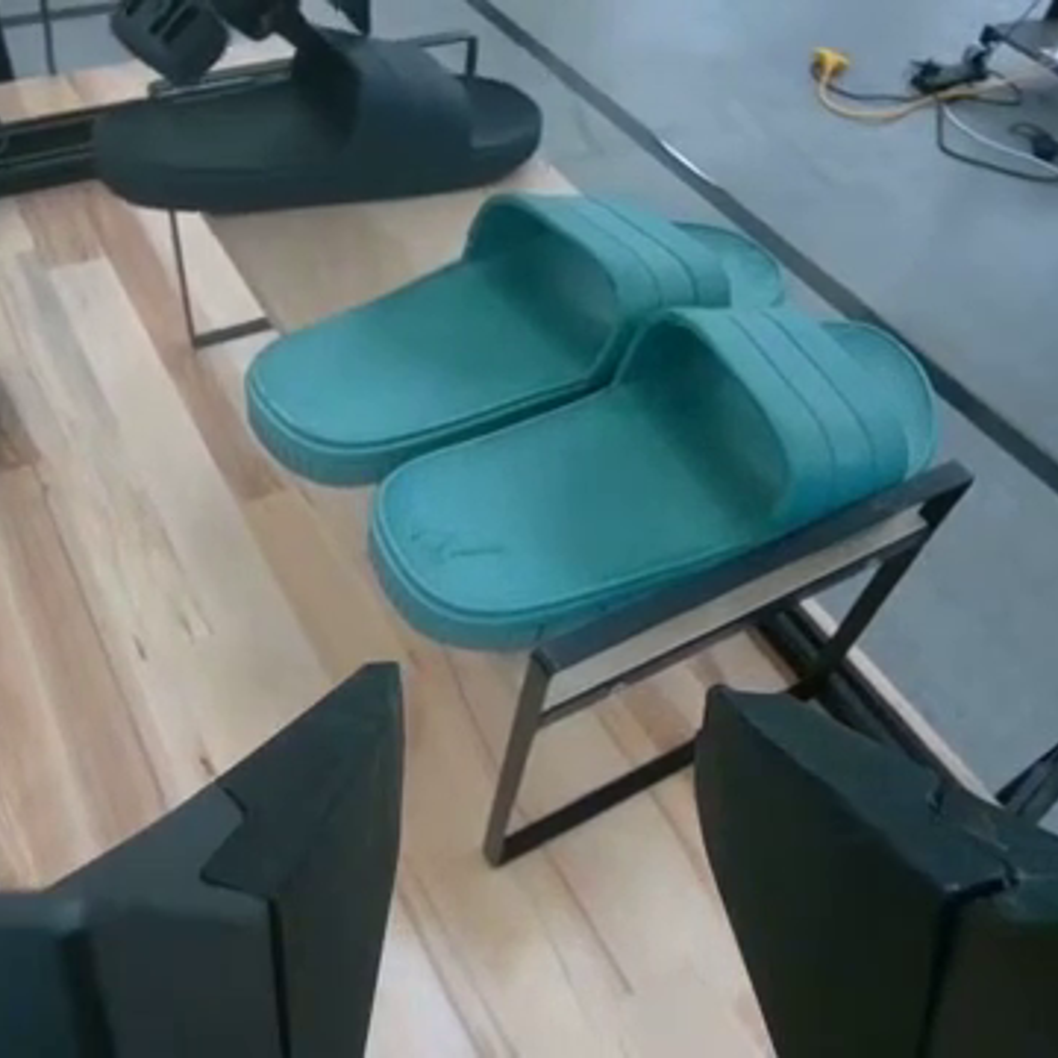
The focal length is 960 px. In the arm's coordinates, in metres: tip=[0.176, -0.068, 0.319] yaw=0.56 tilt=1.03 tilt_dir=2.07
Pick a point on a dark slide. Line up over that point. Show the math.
Dark slide: pixel (374, 127)
Going straight down, the gripper lands: below the picture
Error right in the picture ≈ -0.040 m
Error up in the picture ≈ 0.414 m
Picture right, in the arm's axes = (cos(yaw), sin(yaw)) = (cos(0.56), sin(0.56)) = (0.847, 0.531)
Picture up, in the arm's axes = (-sin(yaw), cos(yaw)) = (-0.531, 0.847)
Move = error right × picture right + error up × picture up = -0.040 × (0.847, 0.531) + 0.414 × (-0.531, 0.847) = (-0.254, 0.329) m
Goal = tip + move = (0.176, -0.068) + (-0.254, 0.329) = (-0.078, 0.261) m
Distance to move = √((-0.254)² + 0.329²) = 0.416 m
Lined up before the move (within 0.02 m)? 0.416 ≥ 0.02, so no
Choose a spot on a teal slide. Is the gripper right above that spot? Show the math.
Teal slide: pixel (477, 348)
Going straight down, the gripper lands: below the picture
Error right in the picture ≈ 0.013 m
Error up in the picture ≈ 0.262 m
Picture right, in the arm's axes = (cos(yaw), sin(yaw)) = (cos(0.56), sin(0.56)) = (0.847, 0.531)
Picture up, in the arm's axes = (-sin(yaw), cos(yaw)) = (-0.531, 0.847)
Move = error right × picture right + error up × picture up = 0.013 × (0.847, 0.531) + 0.262 × (-0.531, 0.847) = (-0.128, 0.229) m
Goal = tip + move = (0.176, -0.068) + (-0.128, 0.229) = (0.048, 0.161) m
Distance to move = √((-0.128)² + 0.229²) = 0.262 m
Lined up (within 0.02 m)? 0.262 ≥ 0.02, so no
